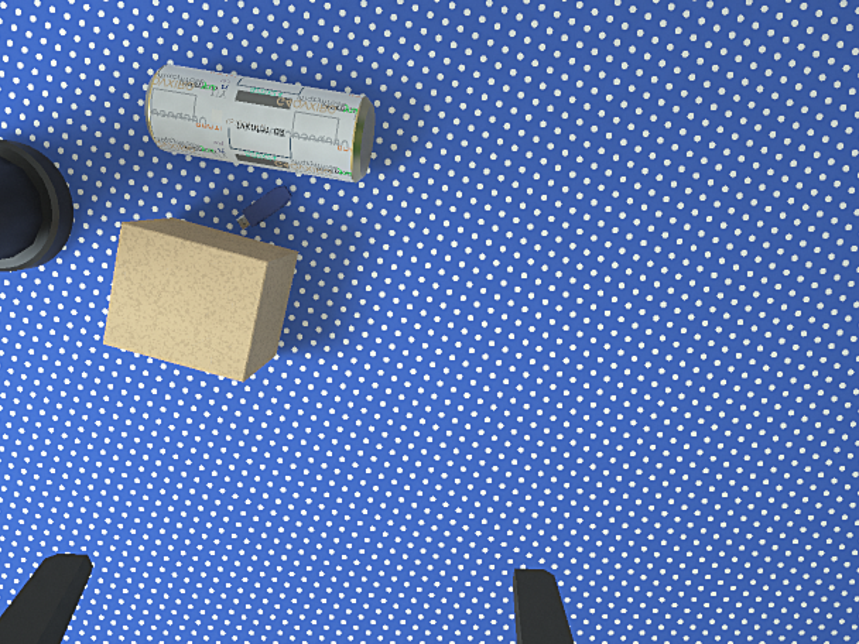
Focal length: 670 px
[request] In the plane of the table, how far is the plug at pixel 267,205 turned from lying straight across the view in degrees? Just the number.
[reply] 33
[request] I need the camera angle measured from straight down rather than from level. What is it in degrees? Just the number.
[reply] 12
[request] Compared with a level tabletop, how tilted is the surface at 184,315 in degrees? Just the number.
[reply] 0
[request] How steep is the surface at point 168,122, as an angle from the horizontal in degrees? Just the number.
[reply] 20
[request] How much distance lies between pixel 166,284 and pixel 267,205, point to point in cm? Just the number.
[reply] 9.2
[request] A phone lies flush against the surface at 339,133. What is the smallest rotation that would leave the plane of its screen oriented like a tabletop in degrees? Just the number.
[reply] 2
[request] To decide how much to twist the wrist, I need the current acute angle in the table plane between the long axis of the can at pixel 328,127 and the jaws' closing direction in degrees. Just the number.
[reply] 8
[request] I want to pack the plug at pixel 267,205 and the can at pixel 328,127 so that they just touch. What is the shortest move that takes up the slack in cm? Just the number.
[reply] 1.6
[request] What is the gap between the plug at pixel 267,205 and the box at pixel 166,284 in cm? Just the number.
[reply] 0.5
